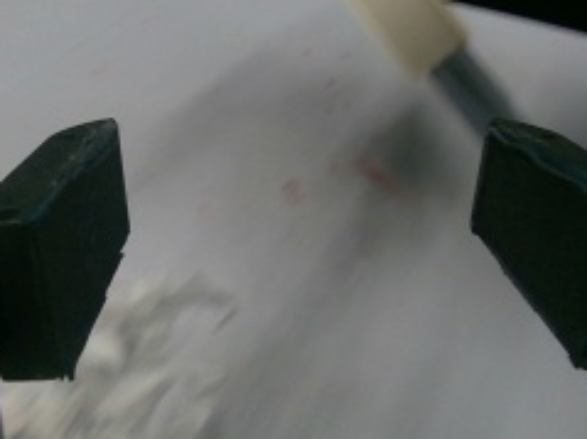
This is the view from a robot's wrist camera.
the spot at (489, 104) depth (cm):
24
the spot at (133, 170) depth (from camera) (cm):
28
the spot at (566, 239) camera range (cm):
8
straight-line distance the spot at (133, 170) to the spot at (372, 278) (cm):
13
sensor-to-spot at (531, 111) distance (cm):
33
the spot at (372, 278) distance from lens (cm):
24
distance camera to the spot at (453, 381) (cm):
21
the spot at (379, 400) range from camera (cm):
20
